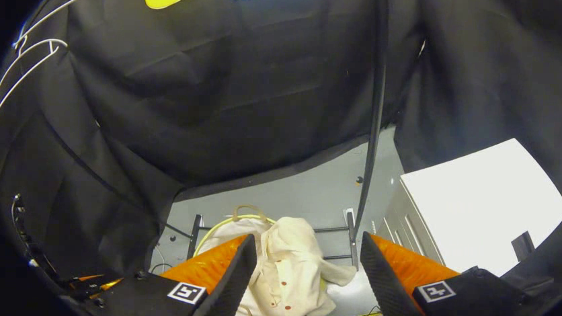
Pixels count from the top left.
(1) Depth-wise, the spot at (341, 224) or the spot at (463, 265): which comes first?
Solution: spot at (463, 265)
(2) Tell me how far into the scene the spot at (345, 214) sits, measured from the camera. [millimetres] A rough figure will do. Digits only.
Solution: 1101
(3) Depth check: which is nearer the camera, the spot at (437, 181) or the spot at (246, 180)?
Solution: spot at (437, 181)
(4) How far off is the spot at (381, 175) from whoever took this picture? [millimetres] A rough figure will do. Digits only.
Solution: 1214
(5) If I'm looking through this camera, how far away is the spot at (452, 64)? [millimetres] A rough figure will do. Digits only.
Solution: 549
(6) Next, the distance between the spot at (452, 64) and the spot at (381, 175). [millimetres] A rough figure will do. Digits only.
Solution: 853
